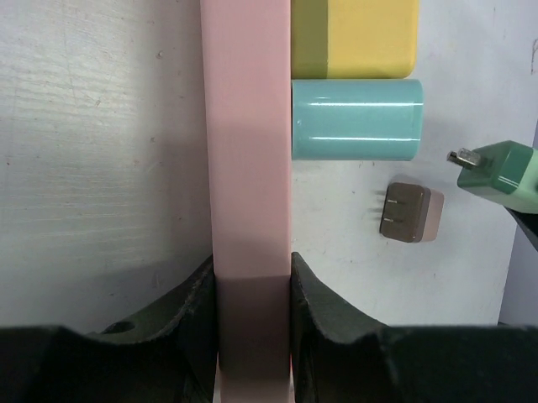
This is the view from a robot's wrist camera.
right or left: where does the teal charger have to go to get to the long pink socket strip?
left
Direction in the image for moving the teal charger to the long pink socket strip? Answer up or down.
up
